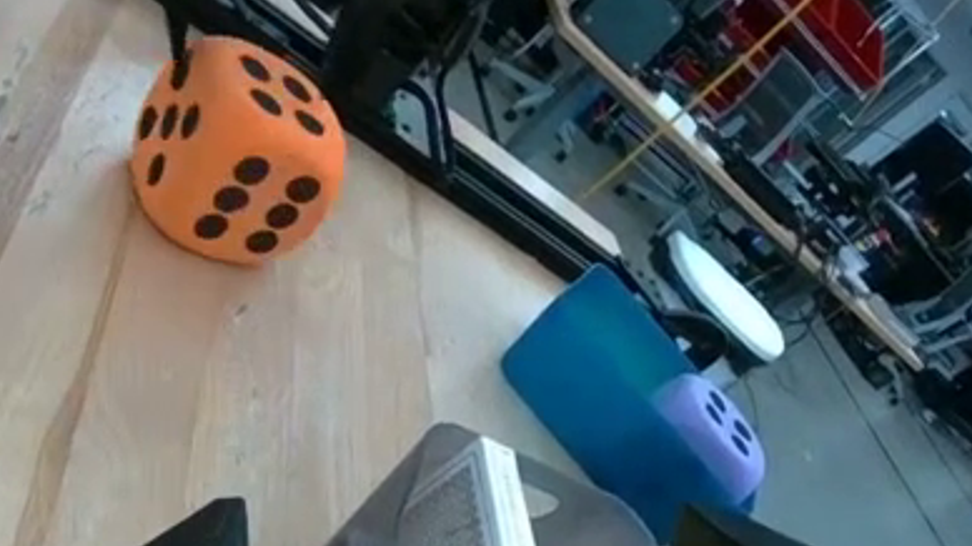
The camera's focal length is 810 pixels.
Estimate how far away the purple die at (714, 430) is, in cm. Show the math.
Physical size ≈ 8.4 cm
Edge pixels: (671, 379), (760, 485)
Apparent size = √((760 - 671)² + (485 - 379)²) = 138 px
Distance from the camera = focal length · physical size / apparent size = 810 · 8.4 / 138 = 49.3 cm
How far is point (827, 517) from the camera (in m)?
3.414
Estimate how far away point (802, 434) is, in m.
3.895
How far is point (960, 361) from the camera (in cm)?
447.2
